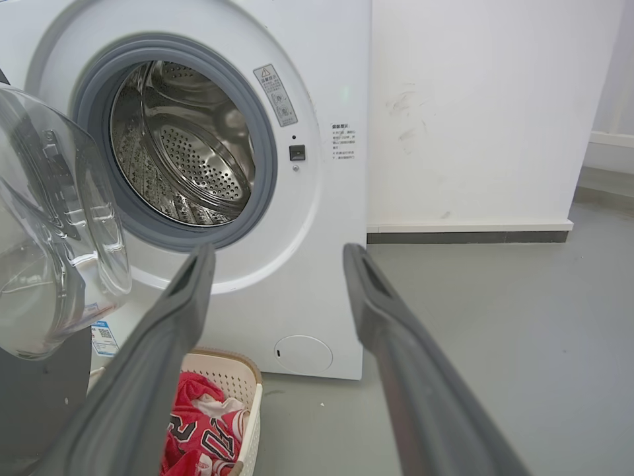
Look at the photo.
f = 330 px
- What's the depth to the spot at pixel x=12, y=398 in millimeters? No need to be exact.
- It's about 211 mm away.
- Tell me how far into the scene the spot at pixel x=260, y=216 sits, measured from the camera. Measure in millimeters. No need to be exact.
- 523 mm from the camera.
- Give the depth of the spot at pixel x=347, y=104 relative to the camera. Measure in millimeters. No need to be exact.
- Around 415 mm.
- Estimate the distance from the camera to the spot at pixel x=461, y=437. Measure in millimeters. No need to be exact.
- Looks like 57 mm.
